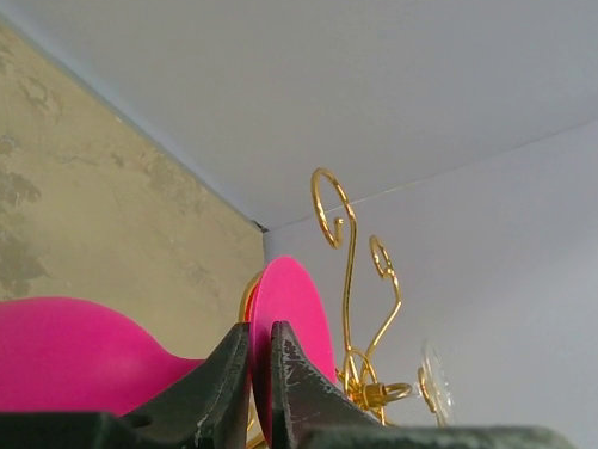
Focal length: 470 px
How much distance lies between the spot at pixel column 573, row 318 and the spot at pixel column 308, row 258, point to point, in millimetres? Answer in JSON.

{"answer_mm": 480}

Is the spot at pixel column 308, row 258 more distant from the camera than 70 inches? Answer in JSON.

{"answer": false}

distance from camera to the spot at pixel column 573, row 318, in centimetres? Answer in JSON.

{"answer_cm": 71.9}

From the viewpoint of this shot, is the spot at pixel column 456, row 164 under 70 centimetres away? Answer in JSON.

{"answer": false}

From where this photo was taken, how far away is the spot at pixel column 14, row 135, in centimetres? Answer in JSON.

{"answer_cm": 48.2}

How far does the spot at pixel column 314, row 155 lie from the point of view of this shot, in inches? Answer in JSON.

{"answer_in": 32.8}

